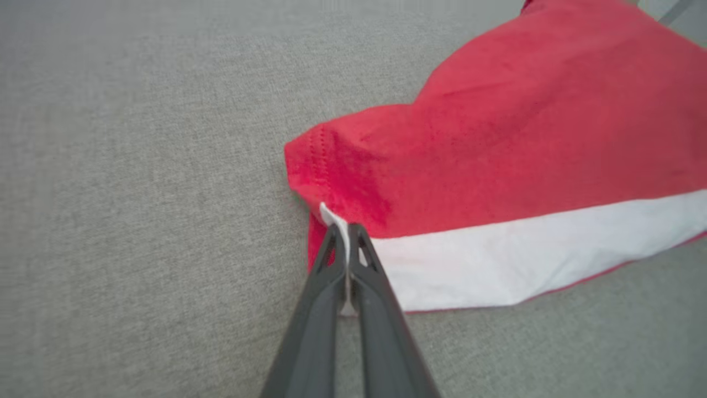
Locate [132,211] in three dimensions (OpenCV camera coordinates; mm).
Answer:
(-92, 8, 112)

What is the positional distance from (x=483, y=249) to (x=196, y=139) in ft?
0.474

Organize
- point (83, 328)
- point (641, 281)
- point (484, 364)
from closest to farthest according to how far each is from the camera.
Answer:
1. point (83, 328)
2. point (484, 364)
3. point (641, 281)

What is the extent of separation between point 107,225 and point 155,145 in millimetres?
42

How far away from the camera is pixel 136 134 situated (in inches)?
5.13

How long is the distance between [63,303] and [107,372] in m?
0.031

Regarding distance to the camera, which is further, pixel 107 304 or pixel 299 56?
pixel 299 56

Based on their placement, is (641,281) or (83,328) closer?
(83,328)

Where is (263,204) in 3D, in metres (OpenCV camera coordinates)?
(-0.040, 0.006, 0.122)

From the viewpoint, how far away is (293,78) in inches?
6.54

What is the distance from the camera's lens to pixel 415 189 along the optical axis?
116 mm

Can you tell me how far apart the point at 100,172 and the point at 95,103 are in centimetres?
4.8

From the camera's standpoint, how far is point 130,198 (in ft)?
0.374

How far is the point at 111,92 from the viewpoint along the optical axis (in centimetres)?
14.3

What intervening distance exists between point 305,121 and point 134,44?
12.8 centimetres

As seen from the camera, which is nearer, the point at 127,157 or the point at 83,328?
the point at 83,328

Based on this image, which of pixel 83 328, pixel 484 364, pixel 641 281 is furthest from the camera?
pixel 641 281

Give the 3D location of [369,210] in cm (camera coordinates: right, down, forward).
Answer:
(0.7, 0.8, 11.6)

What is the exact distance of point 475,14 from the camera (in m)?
0.262

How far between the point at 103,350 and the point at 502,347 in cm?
15.2

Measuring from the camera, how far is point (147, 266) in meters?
0.103

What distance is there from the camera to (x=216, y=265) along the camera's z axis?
0.350 ft

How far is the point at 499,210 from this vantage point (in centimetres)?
12.3
